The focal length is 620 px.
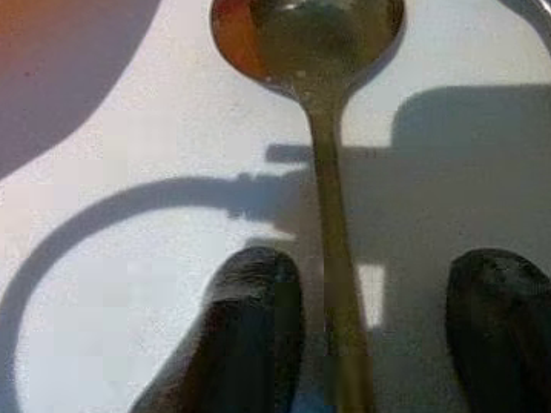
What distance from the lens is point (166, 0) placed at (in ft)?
0.462

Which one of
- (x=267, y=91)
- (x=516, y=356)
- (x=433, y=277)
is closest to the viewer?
(x=516, y=356)

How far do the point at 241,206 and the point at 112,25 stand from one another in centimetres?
5.6

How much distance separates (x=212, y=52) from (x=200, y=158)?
2.6 centimetres

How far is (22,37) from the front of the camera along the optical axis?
0.471ft

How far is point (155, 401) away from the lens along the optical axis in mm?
71

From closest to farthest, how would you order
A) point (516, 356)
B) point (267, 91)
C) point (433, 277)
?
point (516, 356) → point (433, 277) → point (267, 91)

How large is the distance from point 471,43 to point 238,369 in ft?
0.274

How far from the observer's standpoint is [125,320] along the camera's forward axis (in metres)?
0.105

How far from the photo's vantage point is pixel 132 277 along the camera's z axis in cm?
10.9

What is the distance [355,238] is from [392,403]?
2.9 cm

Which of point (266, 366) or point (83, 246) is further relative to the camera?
point (83, 246)

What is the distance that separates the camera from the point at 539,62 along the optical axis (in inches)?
4.61

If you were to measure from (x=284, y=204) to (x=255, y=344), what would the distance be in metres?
0.038

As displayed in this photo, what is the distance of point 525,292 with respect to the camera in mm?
83

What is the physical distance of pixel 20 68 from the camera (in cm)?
13.9

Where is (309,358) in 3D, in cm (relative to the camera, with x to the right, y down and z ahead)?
(0.6, 2.6, 10.7)

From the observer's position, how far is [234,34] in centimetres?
13.8

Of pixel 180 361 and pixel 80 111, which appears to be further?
pixel 80 111

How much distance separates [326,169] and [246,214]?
16 millimetres

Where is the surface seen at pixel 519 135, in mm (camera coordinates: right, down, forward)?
(44, -13, 111)

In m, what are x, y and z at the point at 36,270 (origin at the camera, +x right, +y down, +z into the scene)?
(-0.042, 0.012, 0.114)

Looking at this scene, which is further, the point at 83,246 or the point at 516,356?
the point at 83,246
